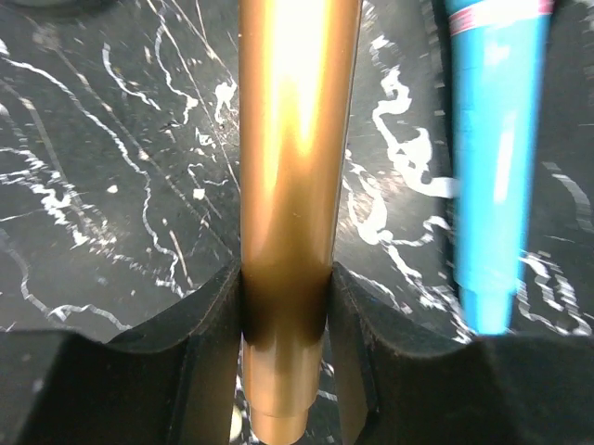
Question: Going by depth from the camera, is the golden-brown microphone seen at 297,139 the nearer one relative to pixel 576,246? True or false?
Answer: true

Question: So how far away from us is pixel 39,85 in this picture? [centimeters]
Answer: 19.0cm

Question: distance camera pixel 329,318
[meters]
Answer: 0.138m

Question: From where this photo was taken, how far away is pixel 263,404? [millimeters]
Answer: 141mm

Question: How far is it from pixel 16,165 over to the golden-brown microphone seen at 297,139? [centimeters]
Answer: 18.3cm

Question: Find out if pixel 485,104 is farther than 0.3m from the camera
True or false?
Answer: false

